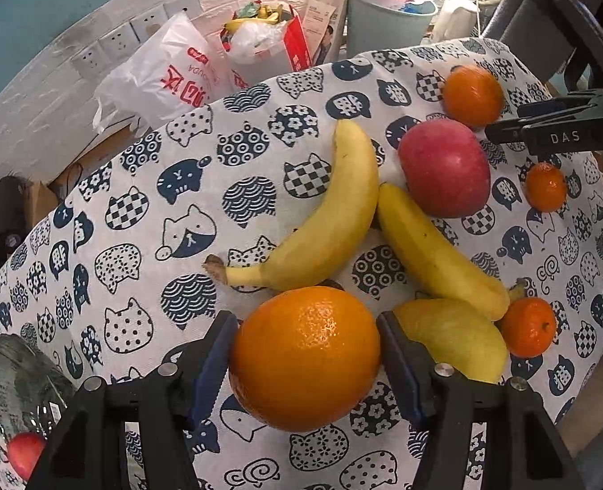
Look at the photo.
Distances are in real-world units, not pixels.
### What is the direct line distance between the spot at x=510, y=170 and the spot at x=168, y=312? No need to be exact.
34 centimetres or so.

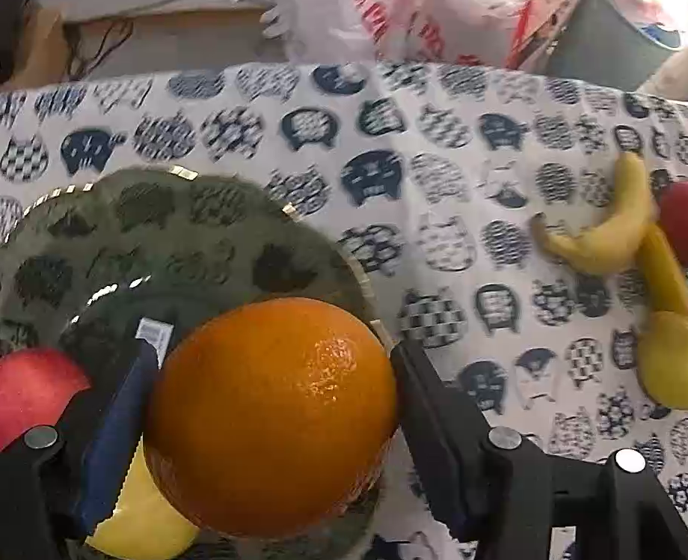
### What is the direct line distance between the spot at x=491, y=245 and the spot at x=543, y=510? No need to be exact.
24 centimetres or so.

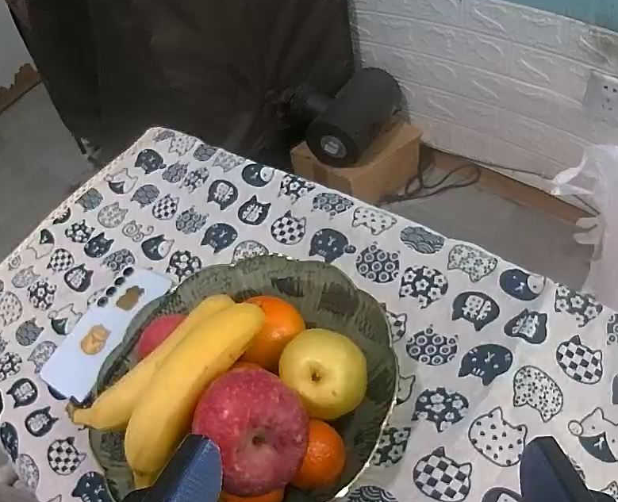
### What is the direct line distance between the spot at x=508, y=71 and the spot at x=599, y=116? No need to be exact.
19 centimetres or so.

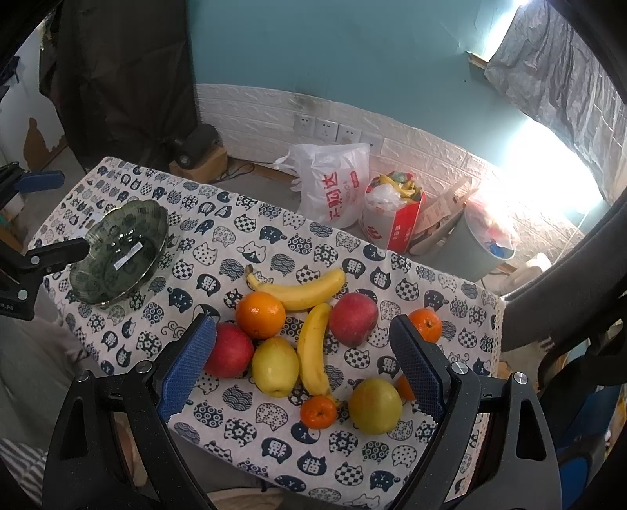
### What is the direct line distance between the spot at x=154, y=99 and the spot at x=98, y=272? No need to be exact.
73 centimetres or so.

